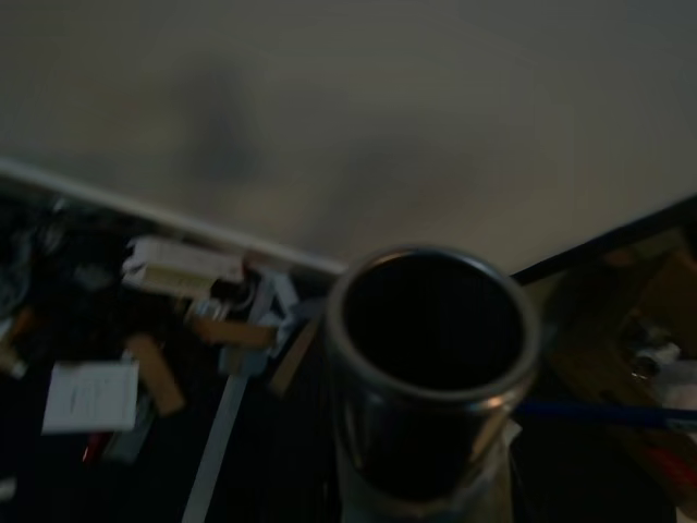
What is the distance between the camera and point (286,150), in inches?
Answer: around 15.2 inches
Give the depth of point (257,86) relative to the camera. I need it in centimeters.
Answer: around 31.6 centimeters
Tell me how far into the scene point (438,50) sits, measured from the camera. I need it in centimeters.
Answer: around 25.8 centimeters
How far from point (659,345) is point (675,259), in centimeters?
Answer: around 16.9 centimeters
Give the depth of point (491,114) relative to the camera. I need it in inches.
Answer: around 11.8 inches
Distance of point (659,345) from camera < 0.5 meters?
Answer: no
